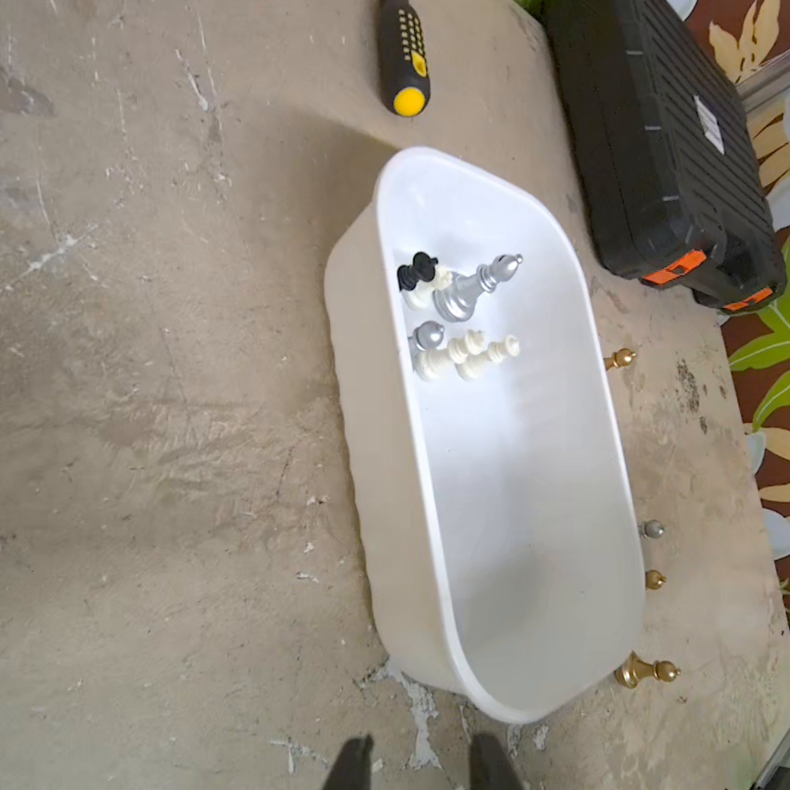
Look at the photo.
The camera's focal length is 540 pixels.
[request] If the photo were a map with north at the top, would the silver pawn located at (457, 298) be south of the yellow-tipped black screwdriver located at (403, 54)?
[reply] Yes
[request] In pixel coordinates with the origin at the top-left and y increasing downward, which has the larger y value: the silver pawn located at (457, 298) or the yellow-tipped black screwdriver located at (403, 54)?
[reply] The silver pawn
